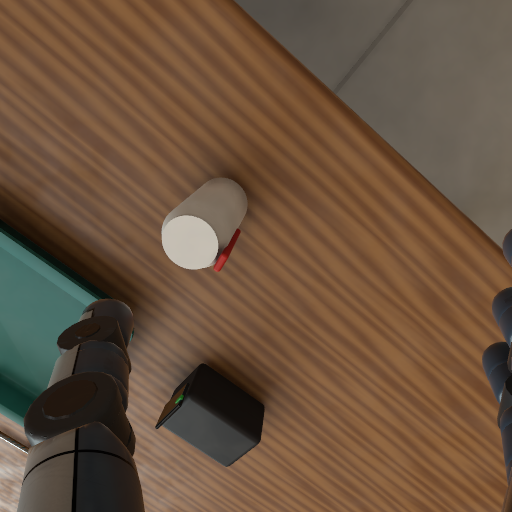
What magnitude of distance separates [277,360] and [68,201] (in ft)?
0.835

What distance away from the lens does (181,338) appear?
37.0 cm

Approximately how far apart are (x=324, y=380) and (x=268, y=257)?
0.150m

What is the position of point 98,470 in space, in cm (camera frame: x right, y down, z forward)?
(-3.1, 4.3, 7.0)

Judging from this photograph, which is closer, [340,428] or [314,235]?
[314,235]

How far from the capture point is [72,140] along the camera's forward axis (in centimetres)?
29.9

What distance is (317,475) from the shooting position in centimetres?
42.8

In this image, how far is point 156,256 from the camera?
33.4cm

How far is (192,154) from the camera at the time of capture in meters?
0.291

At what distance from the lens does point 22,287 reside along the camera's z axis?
1.199 ft

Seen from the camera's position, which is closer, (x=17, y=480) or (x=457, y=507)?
(x=457, y=507)

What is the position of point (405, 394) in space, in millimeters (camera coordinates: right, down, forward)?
(154, 143, 362)

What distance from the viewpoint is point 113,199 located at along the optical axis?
1.037 feet

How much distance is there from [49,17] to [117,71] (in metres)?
0.060

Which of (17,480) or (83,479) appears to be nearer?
(83,479)

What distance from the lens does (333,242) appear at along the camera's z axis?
1.004 feet

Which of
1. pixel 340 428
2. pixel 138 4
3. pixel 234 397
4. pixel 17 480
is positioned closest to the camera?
pixel 138 4

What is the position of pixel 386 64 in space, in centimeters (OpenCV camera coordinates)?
(34.6, -50.7, 93.0)

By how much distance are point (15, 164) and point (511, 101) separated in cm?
112.9

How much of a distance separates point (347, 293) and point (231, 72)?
8.24 inches

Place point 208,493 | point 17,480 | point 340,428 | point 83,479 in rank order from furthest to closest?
1. point 17,480
2. point 208,493
3. point 340,428
4. point 83,479

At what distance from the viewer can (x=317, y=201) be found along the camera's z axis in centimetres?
29.3

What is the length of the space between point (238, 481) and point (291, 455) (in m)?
0.089
